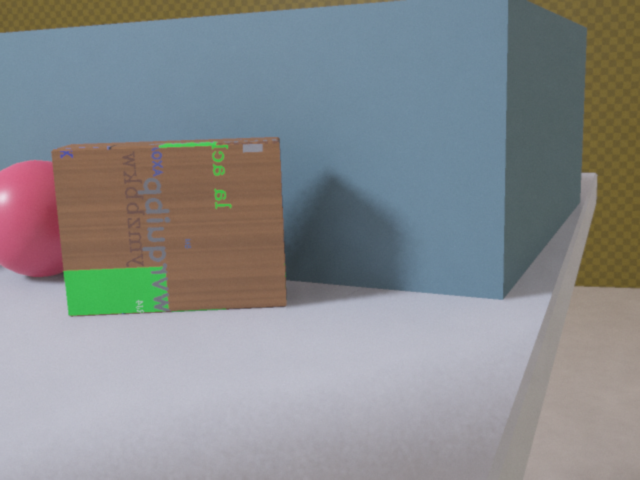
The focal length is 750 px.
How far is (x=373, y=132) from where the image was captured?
1.036 feet

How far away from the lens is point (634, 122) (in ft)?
11.595

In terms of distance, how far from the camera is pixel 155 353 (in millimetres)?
258

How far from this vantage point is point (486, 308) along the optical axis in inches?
11.65

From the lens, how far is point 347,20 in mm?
311

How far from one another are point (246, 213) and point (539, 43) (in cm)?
16.2

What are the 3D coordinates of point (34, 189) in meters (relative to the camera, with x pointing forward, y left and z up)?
(0.344, 0.130, 0.023)

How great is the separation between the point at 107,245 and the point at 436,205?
0.134 meters

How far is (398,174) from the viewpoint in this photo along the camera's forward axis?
1.033 ft

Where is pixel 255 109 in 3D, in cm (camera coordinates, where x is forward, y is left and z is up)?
(33.8, 2.9, 5.9)

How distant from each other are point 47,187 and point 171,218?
0.085 metres

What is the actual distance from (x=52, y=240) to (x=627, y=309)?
133.08 inches

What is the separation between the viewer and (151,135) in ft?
1.198

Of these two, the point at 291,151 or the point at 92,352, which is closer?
the point at 92,352

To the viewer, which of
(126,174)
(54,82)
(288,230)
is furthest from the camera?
(54,82)

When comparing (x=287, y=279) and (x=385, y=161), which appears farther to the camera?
(x=287, y=279)

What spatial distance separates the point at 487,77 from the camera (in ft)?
0.956
